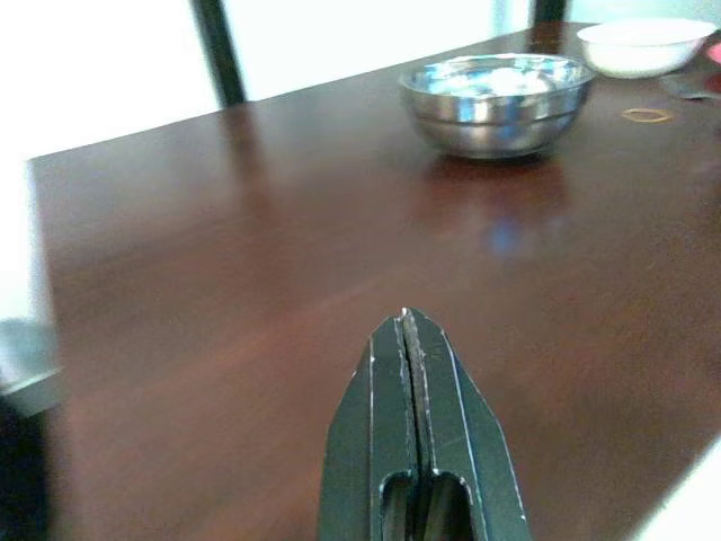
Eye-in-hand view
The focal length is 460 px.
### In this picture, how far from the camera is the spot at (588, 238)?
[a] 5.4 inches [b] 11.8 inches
b

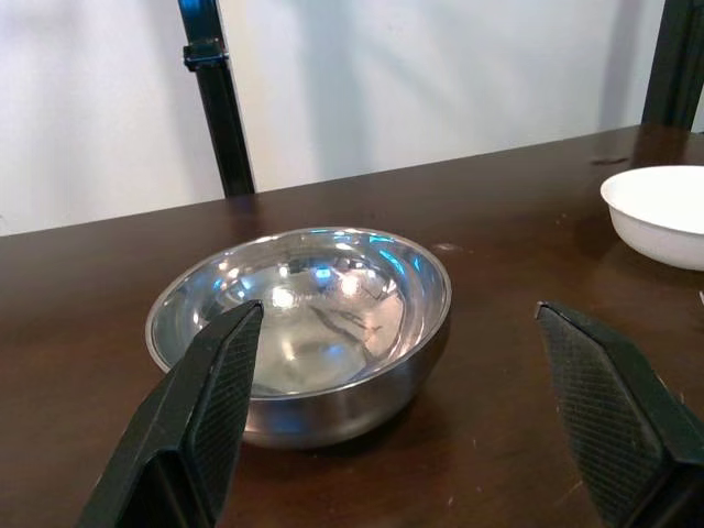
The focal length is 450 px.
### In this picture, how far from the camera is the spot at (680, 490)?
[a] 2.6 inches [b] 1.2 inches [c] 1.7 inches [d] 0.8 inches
a

